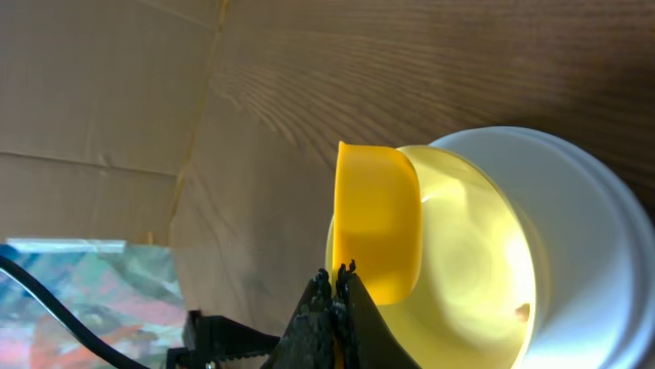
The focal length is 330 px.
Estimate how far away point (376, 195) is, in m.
0.113
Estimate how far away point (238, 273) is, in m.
0.513
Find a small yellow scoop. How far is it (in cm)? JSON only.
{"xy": [379, 223], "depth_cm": 11.0}
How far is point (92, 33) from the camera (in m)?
0.684
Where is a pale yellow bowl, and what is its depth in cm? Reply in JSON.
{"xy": [461, 324], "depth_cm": 17.0}
